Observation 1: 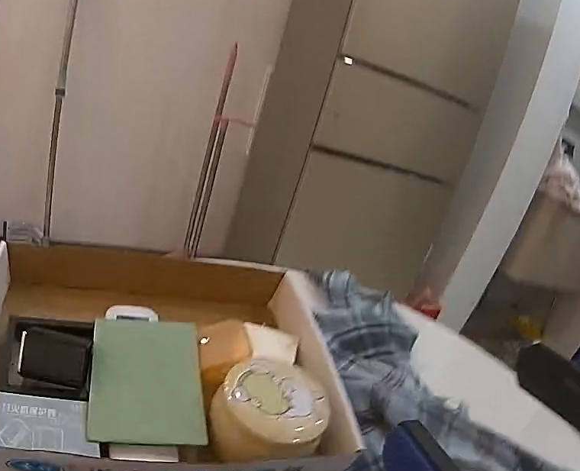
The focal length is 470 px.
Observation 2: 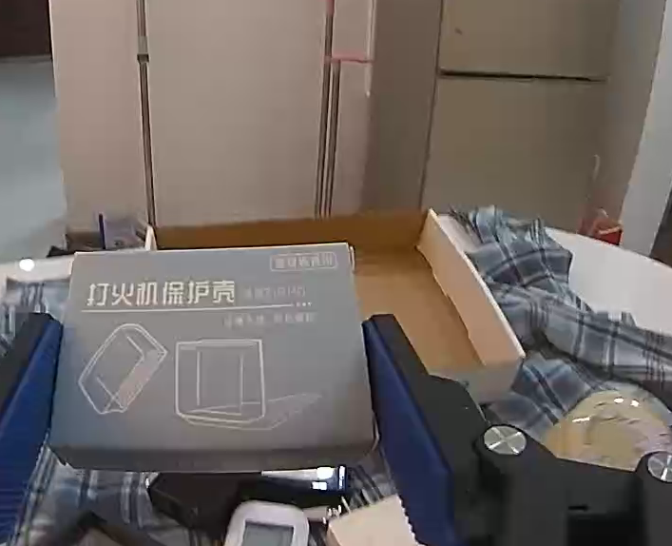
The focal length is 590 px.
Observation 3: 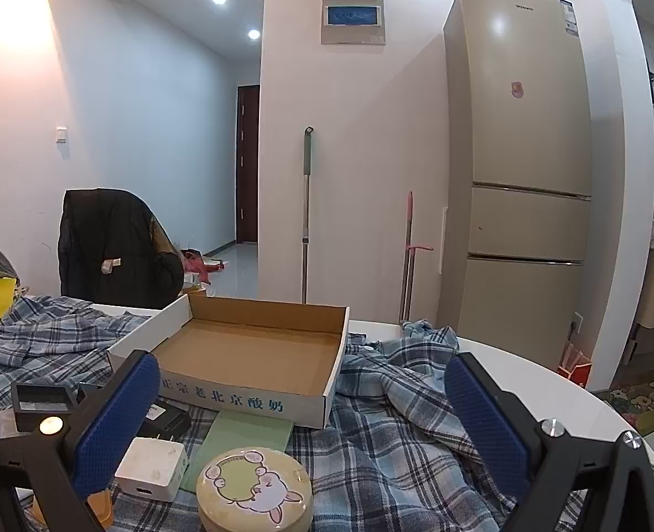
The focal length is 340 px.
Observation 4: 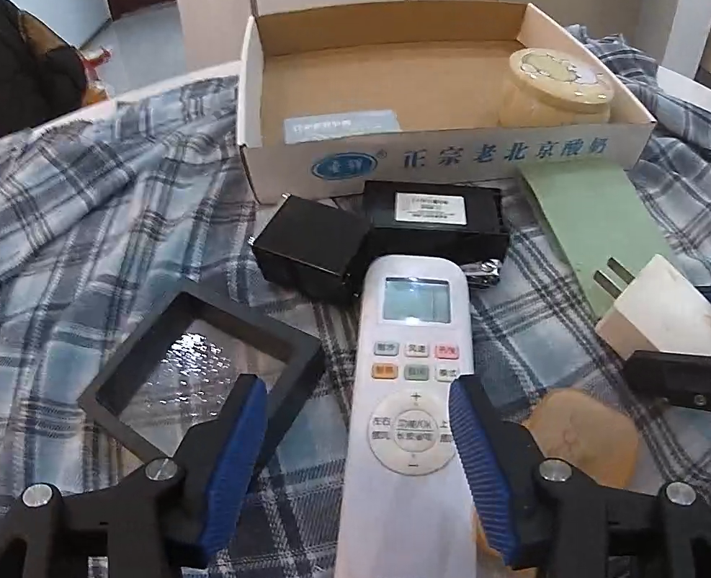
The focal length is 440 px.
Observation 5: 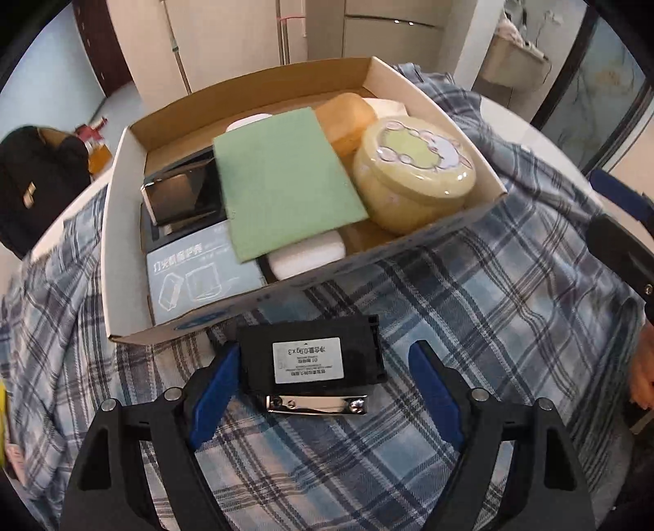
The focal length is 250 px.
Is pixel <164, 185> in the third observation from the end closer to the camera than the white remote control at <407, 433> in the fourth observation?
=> no
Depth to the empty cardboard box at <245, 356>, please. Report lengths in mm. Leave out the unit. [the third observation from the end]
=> 395
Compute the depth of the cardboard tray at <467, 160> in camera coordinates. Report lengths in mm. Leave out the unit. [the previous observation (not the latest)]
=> 216
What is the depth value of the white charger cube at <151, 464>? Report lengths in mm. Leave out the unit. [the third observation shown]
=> 197
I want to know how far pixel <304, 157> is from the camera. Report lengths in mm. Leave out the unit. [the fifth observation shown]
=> 135
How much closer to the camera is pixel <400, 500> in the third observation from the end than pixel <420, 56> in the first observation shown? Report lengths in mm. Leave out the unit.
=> 979
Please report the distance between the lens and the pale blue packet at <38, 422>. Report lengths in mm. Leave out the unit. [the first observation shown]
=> 218
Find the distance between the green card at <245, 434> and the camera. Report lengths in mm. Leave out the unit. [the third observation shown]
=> 262
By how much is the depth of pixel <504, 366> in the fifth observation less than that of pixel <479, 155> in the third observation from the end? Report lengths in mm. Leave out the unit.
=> 927
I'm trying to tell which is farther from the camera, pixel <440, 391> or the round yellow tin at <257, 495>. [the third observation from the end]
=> pixel <440, 391>
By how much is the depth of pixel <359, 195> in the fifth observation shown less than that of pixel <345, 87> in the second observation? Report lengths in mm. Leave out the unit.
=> 1579
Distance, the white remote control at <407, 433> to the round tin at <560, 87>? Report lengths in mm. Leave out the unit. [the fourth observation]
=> 203
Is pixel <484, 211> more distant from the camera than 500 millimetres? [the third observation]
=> yes
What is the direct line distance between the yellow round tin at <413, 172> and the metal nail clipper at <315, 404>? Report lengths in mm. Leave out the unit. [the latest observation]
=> 125
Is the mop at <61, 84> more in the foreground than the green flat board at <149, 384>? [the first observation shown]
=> no
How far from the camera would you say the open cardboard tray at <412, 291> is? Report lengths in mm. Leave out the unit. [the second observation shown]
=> 483
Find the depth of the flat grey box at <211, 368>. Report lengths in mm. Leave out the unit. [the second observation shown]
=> 112
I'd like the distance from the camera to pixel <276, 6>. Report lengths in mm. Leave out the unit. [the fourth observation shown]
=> 1283
